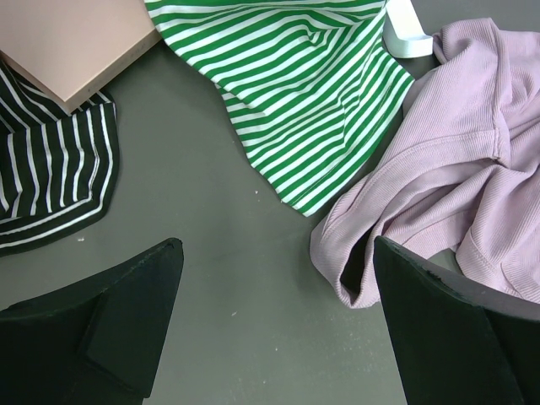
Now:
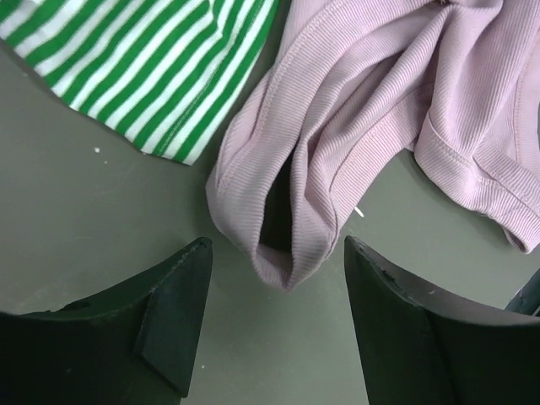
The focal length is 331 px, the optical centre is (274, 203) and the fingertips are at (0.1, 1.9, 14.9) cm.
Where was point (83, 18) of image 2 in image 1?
[281, 125]
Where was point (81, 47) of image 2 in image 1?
[272, 137]
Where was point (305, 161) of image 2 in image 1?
[379, 234]
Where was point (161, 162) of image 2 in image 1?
[290, 210]
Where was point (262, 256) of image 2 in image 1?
[342, 283]
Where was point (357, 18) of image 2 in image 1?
[433, 157]
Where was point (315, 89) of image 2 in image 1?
[396, 192]
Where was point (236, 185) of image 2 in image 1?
[335, 235]
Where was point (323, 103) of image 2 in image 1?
[399, 202]
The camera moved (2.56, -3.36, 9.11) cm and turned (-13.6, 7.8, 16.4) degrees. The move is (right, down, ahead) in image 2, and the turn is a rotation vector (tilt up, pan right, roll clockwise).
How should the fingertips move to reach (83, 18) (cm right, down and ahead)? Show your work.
Match in image 1: (281, 125)
Lens distortion: small
Corrected for the turn = (281, 125) rotated by (13.6, -7.8, -16.4) degrees = (198, 43)
Parallax in x = 198 − 83 = 115 px
Pixels from centre = 198 − 274 = -76 px
Depth = (focal length × move right − pixels from centre × move ahead) ÷ parallax = (331 × 2.56 − (-76) × 9.11) ÷ 115 = (847.36 − (-692.36)) ÷ 115 = 1539.72 ÷ 115 = 13.4 cm
Right of the camera = (x − centre x) × depth ÷ focal length = (83 − 274) × 13.4 ÷ 331 = -7.7 cm
Down from the camera = (y − centre y) × depth ÷ focal length = (18 − 203) × 13.4 ÷ 331 = -7.5 cm
Offset = (right, down, depth) − fingertips = (-7.7, -7.5, 13.4) − (0.1, 1.9, 14.9) = (-7.8, -9.4, -1.5) cm
Between the fingers? no
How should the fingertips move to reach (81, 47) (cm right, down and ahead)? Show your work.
Match in image 1: (272, 137)
Lens distortion: small
Corrected for the turn = (272, 137) rotated by (13.6, -7.8, -16.4) degrees = (193, 59)
Parallax in x = 193 − 81 = 112 px
Pixels from centre = 193 − 274 = -81 px
Depth = (focal length × move right − pixels from centre × move ahead) ÷ parallax = (331 × 2.56 − (-81) × 9.11) ÷ 112 = (847.36 − (-737.91)) ÷ 112 = 1585.27 ÷ 112 = 14.2 cm
Right of the camera = (x − centre x) × depth ÷ focal length = (81 − 274) × 14.2 ÷ 331 = -8.3 cm
Down from the camera = (y − centre y) × depth ÷ focal length = (47 − 203) × 14.2 ÷ 331 = -6.7 cm
Offset = (right, down, depth) − fingertips = (-8.3, -6.7, 14.2) − (0.1, 1.9, 14.9) = (-8.4, -8.6, -0.7) cm
Between the fingers? no
